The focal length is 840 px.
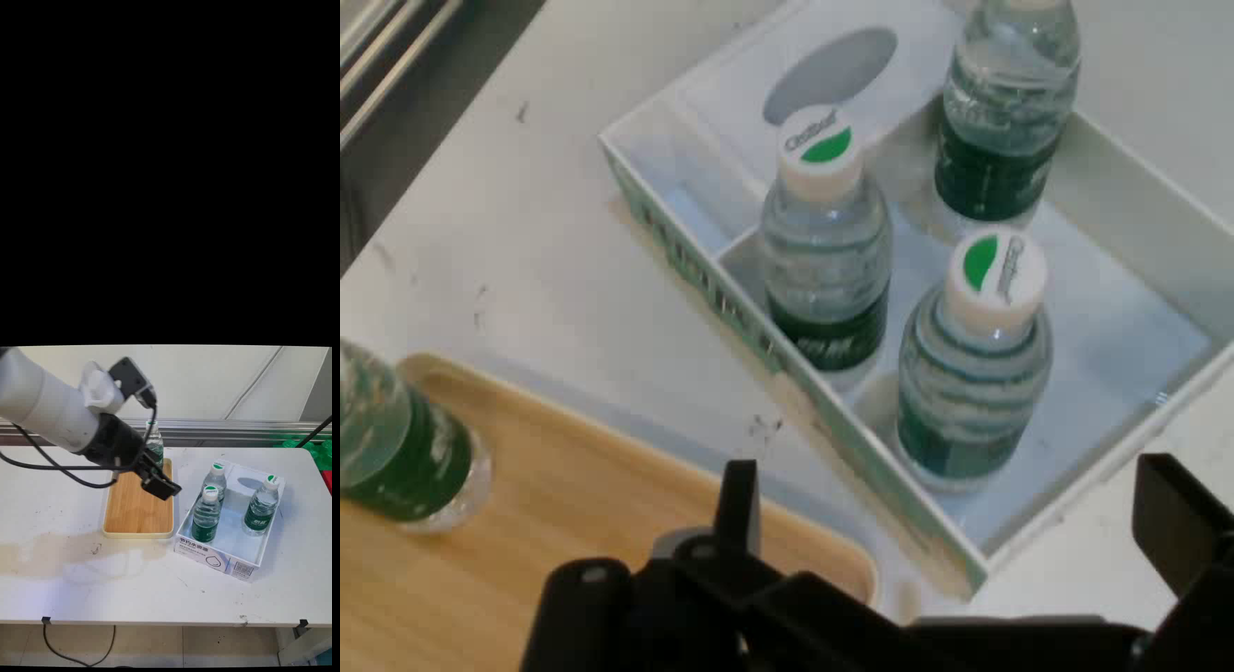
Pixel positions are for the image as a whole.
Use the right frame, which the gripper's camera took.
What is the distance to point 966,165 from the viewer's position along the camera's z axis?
1.405 ft

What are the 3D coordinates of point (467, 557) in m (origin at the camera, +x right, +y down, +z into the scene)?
(-0.170, 0.119, 0.454)

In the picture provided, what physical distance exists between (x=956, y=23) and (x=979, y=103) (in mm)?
105

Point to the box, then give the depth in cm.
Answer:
(706, 270), 44.2 cm

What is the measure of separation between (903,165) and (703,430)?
18.9 centimetres

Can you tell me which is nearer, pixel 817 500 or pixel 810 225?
pixel 810 225

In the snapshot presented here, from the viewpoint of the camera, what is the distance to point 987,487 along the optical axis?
0.441m

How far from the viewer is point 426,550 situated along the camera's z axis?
18.00 inches

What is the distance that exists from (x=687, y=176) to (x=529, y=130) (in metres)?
0.133

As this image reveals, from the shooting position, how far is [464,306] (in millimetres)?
522

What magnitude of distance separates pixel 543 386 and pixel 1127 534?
326 millimetres

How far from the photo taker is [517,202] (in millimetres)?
550

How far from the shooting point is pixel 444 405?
49.0 centimetres

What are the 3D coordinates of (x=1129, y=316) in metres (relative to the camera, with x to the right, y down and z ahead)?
(0.190, -0.011, 0.473)

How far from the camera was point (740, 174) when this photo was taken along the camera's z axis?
0.445m

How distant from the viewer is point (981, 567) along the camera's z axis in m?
0.366

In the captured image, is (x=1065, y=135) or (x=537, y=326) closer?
(x=1065, y=135)

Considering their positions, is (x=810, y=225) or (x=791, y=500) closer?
(x=810, y=225)
